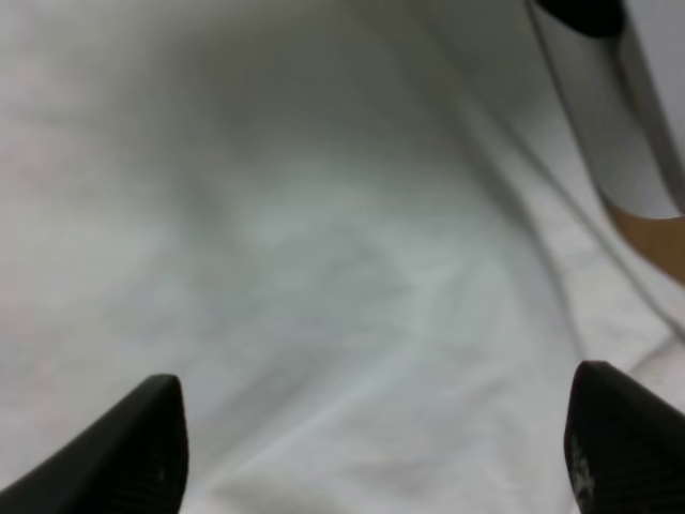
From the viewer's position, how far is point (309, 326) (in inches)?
8.44

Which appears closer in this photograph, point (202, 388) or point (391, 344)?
point (202, 388)

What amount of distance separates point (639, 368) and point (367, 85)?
0.133m

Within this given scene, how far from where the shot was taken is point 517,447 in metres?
0.228

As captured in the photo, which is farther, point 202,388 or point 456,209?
point 456,209

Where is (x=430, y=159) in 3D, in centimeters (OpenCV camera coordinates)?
(2.6, -3.2, 20.4)

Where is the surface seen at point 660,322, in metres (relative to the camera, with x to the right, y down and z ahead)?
(0.106, 0.021, 0.221)

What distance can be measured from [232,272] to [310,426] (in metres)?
0.060

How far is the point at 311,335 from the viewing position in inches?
8.47

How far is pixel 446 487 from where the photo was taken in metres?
0.230

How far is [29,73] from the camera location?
0.195 metres

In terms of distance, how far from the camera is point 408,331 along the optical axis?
0.708 ft

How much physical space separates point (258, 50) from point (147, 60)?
3.3cm

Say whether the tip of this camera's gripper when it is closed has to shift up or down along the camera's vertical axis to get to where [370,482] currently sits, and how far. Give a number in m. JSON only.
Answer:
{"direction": "down", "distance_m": 0.047}

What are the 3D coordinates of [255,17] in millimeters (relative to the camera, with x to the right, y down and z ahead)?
(-27, -72, 194)

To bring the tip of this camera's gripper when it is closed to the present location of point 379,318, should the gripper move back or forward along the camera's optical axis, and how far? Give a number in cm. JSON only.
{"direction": "forward", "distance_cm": 9.1}

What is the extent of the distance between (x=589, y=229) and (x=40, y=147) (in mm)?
175

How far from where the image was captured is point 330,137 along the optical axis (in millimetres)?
201

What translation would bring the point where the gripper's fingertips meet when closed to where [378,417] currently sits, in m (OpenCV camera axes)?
(0.007, 0.023, 0.098)

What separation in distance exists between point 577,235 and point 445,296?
0.047 meters

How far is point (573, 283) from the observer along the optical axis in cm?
21.7

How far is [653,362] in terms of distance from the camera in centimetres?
22.4

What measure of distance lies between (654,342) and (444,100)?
0.109 metres

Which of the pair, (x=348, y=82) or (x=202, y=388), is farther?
(x=348, y=82)

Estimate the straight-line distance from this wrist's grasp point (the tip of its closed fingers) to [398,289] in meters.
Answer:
0.092
